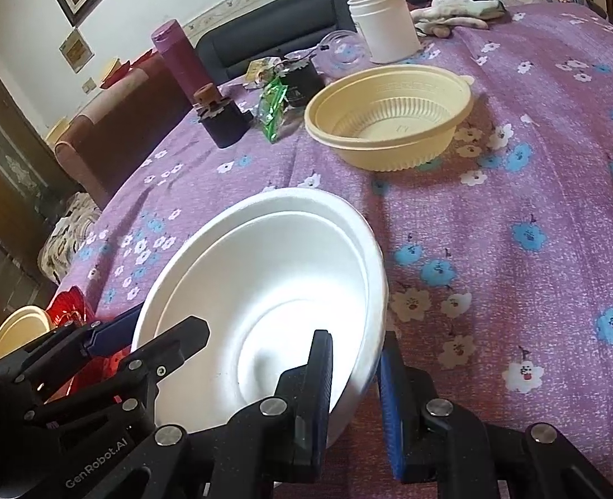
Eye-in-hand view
Q: Distance to the spot at pixel x=569, y=8 exceeds distance to the spot at pixel x=185, y=347 by how much, in centimetres? Round it. Digits only.
A: 18
Q: Judge whether the spot at pixel x=137, y=131 lies more than 70cm away from the camera.
A: Yes
Q: What's the z-distance of the spot at pixel x=177, y=278 from the camera, in centimetres? Round it. Digits only.
A: 19
Q: What's the as-the-crow-flies distance from the spot at pixel x=185, y=347 to the spot at pixel x=66, y=245, in centimetres? Round it. Digits only.
A: 236
Q: ok so the spot at pixel x=66, y=245 and the spot at pixel x=122, y=127, which one is further away from the camera in this shot
A: spot at pixel x=66, y=245
Q: Estimate the camera's range to the spot at pixel x=167, y=247. In centimetres, please. Round it. Digits only.
A: 37
